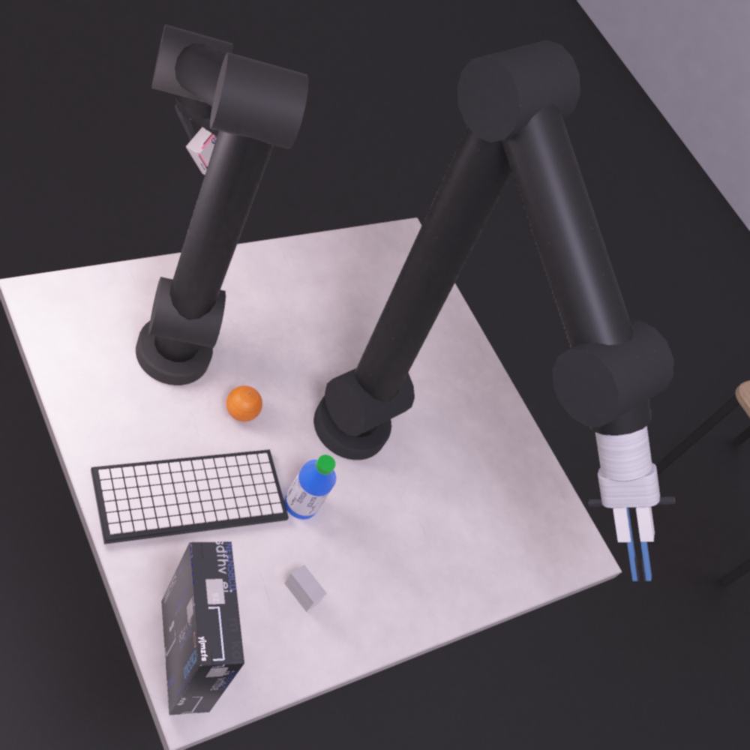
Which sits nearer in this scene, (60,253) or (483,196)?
(483,196)

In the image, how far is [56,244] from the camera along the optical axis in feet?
9.80

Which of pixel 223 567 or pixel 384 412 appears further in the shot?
pixel 384 412

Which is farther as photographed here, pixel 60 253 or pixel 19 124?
pixel 19 124

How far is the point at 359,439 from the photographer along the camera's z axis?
73.62 inches

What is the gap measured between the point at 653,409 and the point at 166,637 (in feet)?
7.30

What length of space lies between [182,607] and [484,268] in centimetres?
223.9

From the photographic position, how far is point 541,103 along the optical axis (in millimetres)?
1306

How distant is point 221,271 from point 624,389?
2.187 ft

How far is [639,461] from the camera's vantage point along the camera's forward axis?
1.38m

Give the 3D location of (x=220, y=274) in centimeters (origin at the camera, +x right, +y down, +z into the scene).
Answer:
(-24.0, -15.6, 165.5)

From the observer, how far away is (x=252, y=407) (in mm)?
1812

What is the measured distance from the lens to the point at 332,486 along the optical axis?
5.641ft

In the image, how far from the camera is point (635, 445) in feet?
4.50

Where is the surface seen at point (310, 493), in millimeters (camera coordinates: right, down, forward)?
(-104, 191, 1715)

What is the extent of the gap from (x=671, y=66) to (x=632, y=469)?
332.1 cm

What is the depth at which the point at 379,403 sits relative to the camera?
1783 mm

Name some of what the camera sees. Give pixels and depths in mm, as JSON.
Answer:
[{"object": "bottle", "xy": [310, 487], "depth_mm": 1704}, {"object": "keyboard", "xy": [187, 495], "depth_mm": 1721}]
